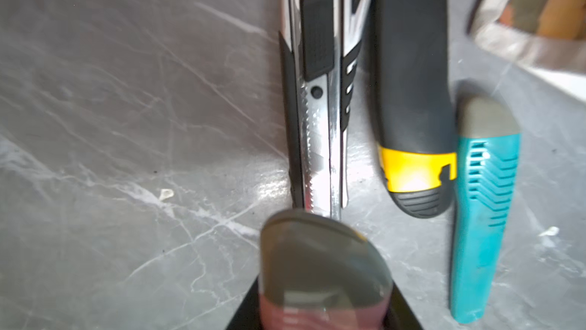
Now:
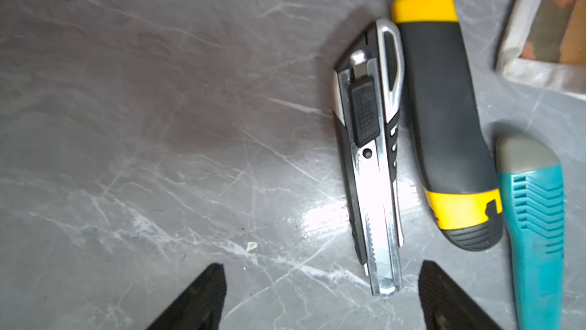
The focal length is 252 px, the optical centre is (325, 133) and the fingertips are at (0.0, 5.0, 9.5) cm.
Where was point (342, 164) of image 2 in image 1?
[285, 103]
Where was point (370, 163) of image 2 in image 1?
[319, 105]
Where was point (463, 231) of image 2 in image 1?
[413, 195]
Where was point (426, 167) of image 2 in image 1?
[383, 118]
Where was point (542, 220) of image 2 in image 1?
[492, 192]
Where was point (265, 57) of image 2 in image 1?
out of view
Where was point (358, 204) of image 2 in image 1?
[300, 153]
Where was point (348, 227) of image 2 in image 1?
[287, 182]
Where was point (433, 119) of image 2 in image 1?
[398, 60]
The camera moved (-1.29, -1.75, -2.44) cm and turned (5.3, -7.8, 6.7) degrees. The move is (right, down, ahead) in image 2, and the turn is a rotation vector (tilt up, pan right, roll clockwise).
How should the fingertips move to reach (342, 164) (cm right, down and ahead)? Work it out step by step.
In image 1: (285, 103)
Lens distortion: small, but non-square pixels can throw off triangulation
Estimated depth ≈ 14.3 cm
Right of the camera = (x − centre x) × depth / focal length = (342 − 325) × 14.3 / 252 = 1.0 cm
Down from the camera = (y − centre y) × depth / focal length = (164 − 133) × 14.3 / 252 = 1.8 cm
Offset = (right, down, depth) − fingertips = (1.0, 1.8, 14.3) − (0.0, 5.0, 9.5) = (1.0, -3.2, 4.8) cm
Between the fingers? no
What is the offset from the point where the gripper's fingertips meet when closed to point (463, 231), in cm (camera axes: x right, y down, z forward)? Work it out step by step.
In image 1: (413, 195)
Lens distortion: small, but non-square pixels can throw off triangulation
Estimated depth ≈ 14.3 cm
Right of the camera ≈ 7.9 cm
Down from the camera ≈ 5.2 cm
Offset = (right, down, depth) − fingertips = (7.9, 5.2, 14.3) − (0.0, 5.0, 9.5) = (7.9, 0.2, 4.8) cm
Between the fingers? no
